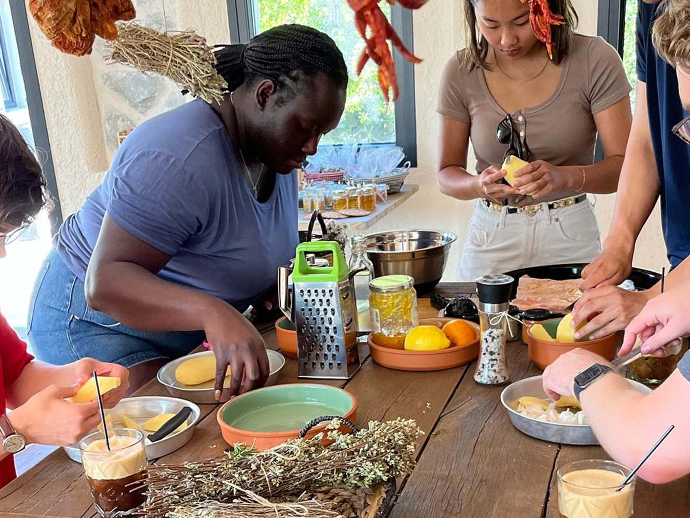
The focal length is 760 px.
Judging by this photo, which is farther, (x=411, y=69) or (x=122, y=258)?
(x=411, y=69)

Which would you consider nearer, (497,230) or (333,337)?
(333,337)

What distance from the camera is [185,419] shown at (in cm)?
163

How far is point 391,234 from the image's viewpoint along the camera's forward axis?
2.80 meters

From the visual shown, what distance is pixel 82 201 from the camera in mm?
5184

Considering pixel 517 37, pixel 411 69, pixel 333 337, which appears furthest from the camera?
pixel 411 69

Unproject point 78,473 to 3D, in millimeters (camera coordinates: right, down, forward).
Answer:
(-523, 419, 1479)

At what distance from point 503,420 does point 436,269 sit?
92cm

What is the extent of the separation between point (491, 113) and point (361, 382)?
4.79 feet

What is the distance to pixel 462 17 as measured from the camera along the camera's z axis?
4296 mm

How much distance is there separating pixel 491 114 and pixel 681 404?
195 cm

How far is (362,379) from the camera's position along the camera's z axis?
186 cm

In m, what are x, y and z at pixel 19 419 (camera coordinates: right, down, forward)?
(-0.61, 0.30, 1.40)

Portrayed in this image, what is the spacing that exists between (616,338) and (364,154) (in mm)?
2829

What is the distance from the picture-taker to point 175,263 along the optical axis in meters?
2.15

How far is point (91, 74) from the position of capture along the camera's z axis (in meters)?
5.04

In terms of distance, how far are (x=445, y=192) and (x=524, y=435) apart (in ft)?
5.40

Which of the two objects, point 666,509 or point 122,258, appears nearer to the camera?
point 666,509

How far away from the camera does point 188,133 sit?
6.52 ft

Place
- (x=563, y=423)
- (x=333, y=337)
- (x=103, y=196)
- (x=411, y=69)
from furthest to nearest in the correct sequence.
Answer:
(x=411, y=69) → (x=103, y=196) → (x=333, y=337) → (x=563, y=423)

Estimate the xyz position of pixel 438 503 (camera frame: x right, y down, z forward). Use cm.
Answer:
(16, 42, 129)

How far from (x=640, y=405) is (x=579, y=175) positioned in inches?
66.5

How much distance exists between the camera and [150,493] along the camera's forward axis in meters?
1.19
